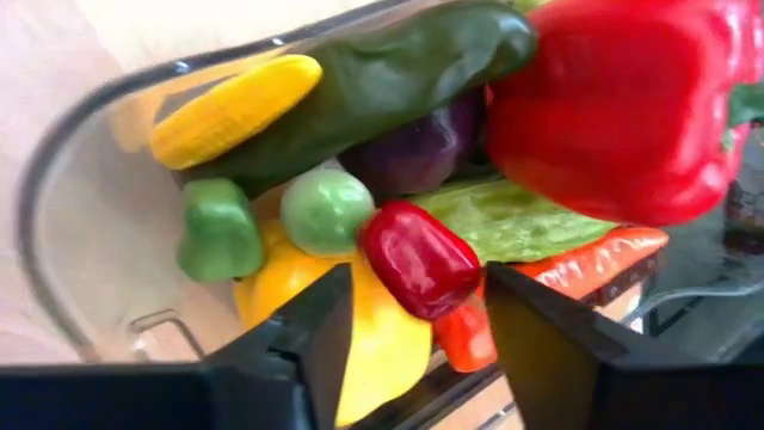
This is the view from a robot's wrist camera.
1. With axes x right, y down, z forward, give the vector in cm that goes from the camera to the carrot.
(10.6, 2.0, 19.0)
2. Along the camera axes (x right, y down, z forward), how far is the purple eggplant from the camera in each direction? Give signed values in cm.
(1.3, -2.3, 13.8)
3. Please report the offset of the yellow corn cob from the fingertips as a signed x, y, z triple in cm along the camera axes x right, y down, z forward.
(-5.2, -4.9, -0.1)
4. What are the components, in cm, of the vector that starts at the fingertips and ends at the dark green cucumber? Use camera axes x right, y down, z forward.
(-1.3, -5.4, -0.7)
